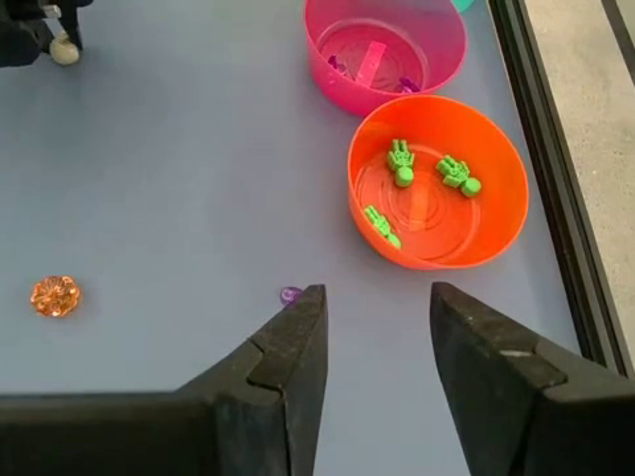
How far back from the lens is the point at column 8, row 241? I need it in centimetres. Approximately 25.7 centimetres.
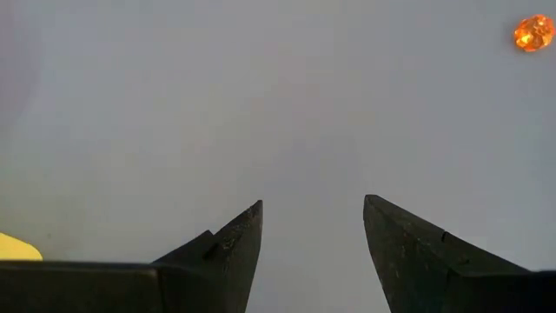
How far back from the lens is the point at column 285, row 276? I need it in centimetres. Approximately 22.0 centimetres.
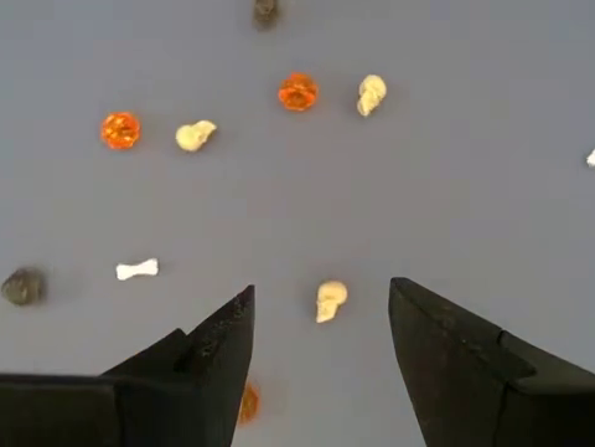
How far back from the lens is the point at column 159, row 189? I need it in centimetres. Approximately 24.8 centimetres.
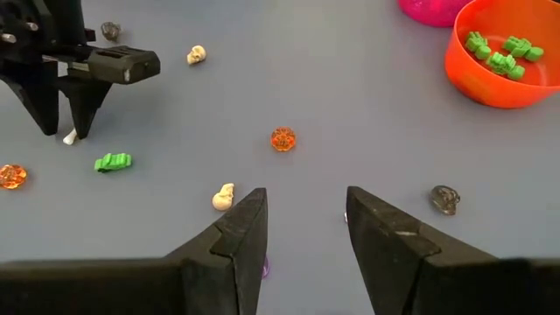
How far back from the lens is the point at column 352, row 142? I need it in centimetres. Approximately 26.7 centimetres.
